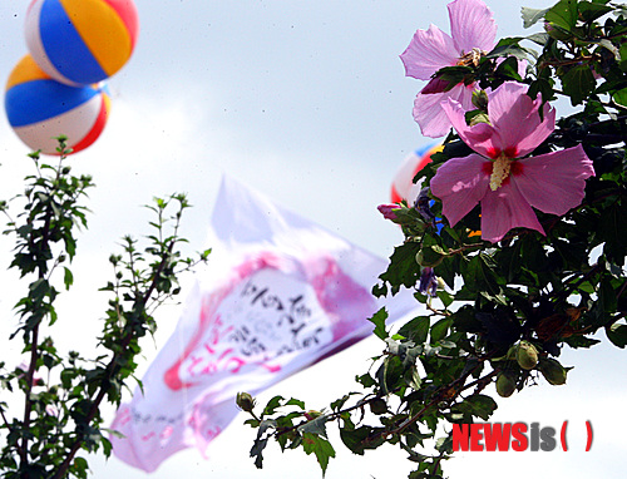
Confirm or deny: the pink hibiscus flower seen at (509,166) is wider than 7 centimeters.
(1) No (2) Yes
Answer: 2
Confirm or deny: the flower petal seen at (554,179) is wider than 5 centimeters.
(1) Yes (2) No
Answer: 2
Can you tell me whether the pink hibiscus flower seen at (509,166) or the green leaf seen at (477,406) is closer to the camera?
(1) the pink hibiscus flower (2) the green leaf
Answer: 1
